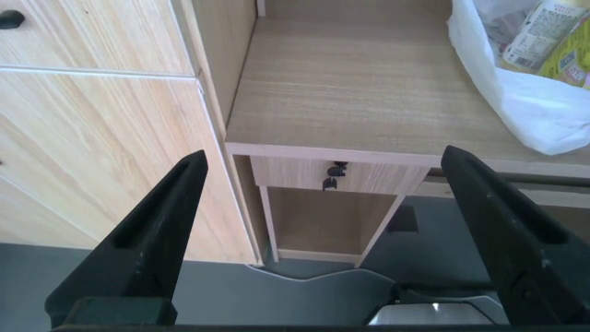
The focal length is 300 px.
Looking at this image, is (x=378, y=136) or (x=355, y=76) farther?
(x=355, y=76)

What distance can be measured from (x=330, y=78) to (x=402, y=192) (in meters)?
0.23

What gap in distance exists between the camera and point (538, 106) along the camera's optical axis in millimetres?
384

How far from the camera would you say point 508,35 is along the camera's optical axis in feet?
1.84

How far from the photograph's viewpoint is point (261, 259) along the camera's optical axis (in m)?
0.94

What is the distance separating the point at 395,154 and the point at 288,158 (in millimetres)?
152

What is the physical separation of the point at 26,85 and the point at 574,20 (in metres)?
0.72

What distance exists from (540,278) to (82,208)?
825mm

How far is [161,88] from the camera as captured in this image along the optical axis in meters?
0.35

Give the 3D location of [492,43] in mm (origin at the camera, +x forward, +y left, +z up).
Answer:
(554, -364, 237)

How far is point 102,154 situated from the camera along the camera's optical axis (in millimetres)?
481

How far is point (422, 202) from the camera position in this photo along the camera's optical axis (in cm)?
116.4

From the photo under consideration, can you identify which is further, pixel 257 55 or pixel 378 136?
pixel 257 55

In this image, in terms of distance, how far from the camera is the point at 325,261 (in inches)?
40.68

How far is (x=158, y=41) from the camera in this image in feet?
0.98

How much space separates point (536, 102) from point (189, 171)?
1.468ft

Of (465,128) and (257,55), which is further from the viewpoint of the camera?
(257,55)

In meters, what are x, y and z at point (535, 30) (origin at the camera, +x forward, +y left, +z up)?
(0.453, -0.362, 0.213)

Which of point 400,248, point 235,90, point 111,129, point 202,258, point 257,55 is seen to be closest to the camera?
point 111,129

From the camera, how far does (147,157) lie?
1.558ft

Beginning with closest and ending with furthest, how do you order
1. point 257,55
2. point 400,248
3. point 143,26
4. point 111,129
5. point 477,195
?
1. point 477,195
2. point 143,26
3. point 111,129
4. point 257,55
5. point 400,248

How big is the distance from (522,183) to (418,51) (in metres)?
0.28

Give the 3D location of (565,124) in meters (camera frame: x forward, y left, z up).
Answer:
(0.390, -0.350, 0.062)
